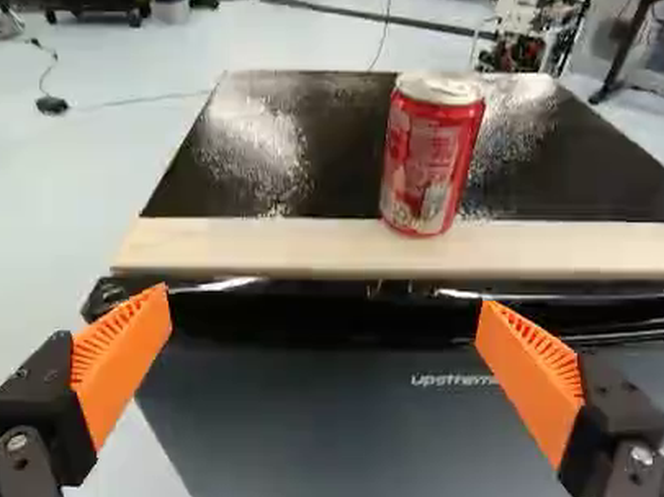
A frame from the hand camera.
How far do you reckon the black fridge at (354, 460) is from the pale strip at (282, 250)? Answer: ~8.4 inches
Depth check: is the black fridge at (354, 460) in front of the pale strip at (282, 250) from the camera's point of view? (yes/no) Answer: No
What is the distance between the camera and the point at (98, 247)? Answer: ~53.8 inches
